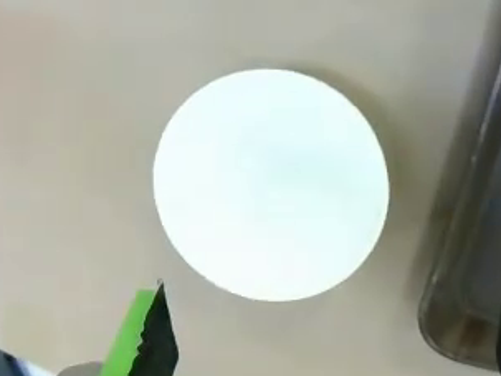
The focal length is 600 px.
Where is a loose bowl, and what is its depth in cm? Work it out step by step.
Pixel: (273, 188)
Opposite edges: (152, 185), (389, 185)
Size in the image = 389 - 152 = 237 px
True size ≈ 11.2 cm
Depth = focal length * true size / size in the image = 600 * 11.2 / 237 = 28.4 cm
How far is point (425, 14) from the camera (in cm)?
30.2
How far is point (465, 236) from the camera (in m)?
0.31
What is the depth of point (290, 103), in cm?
26.7
